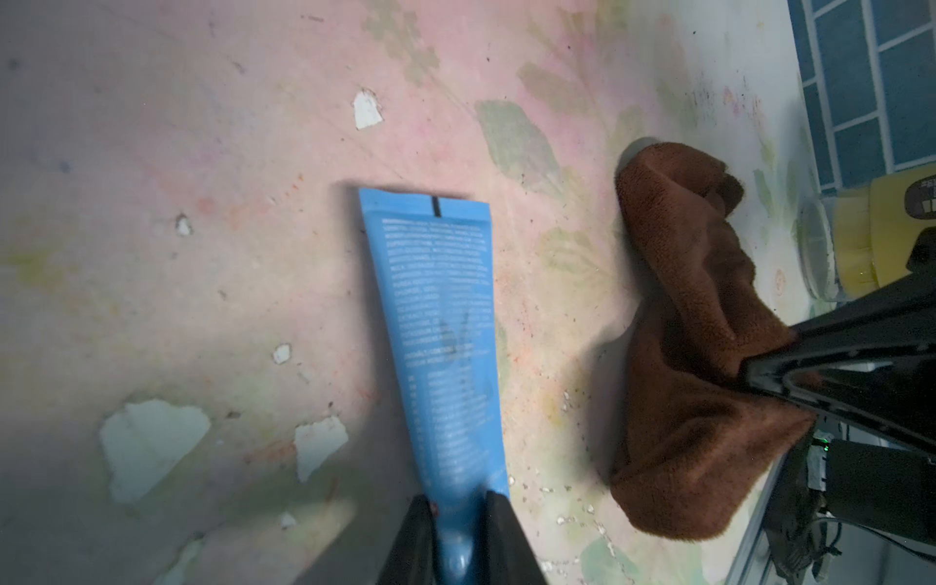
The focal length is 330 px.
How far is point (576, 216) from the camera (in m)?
0.15
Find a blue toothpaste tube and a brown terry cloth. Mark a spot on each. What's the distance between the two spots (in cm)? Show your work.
Blue toothpaste tube: at (427, 234), depth ~ 9.6 cm
Brown terry cloth: at (707, 433), depth ~ 12.5 cm
Offset in the image plane ~ 12.3 cm
Depth offset = 12.5 - 9.6 = 2.9 cm
Total distance = sqrt(offset in the image plane**2 + depth offset**2) = sqrt(12.3**2 + 2.9**2) = 12.6 cm
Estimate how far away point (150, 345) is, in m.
0.07
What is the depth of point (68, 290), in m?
0.07
